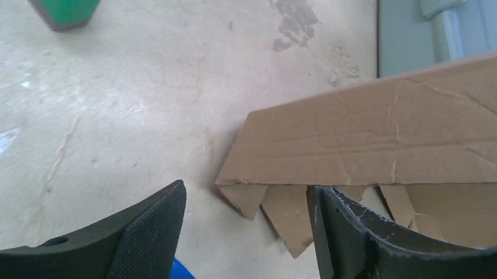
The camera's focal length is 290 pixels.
What distance separates the cardboard @ (431, 132) from the camera? Tell me briefly.
Approximately 11.3 cm.

gripper has to go left to reach the cardboard @ (431, 132)? Yes or no?
no

